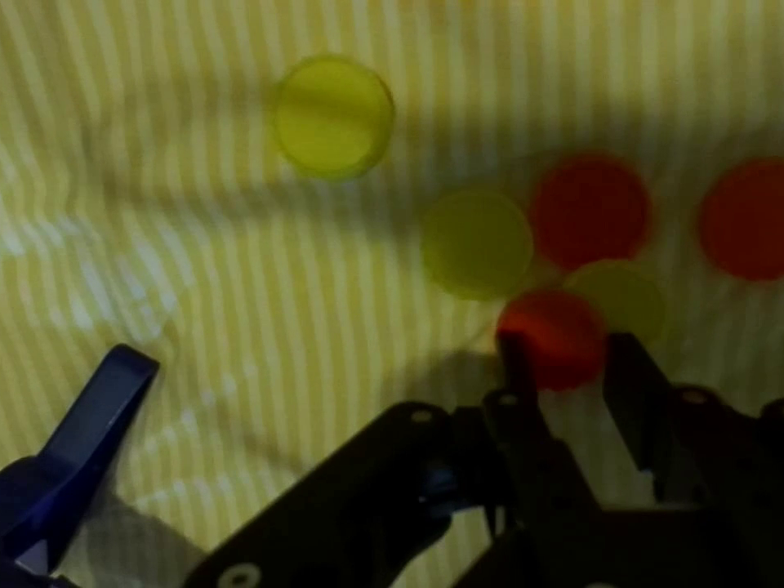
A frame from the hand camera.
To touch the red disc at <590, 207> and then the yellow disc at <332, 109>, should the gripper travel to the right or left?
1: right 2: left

2: left

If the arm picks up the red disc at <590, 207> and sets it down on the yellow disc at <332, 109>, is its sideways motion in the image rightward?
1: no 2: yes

1: no

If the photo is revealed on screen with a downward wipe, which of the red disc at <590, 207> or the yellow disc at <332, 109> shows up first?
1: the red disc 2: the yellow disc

2: the yellow disc

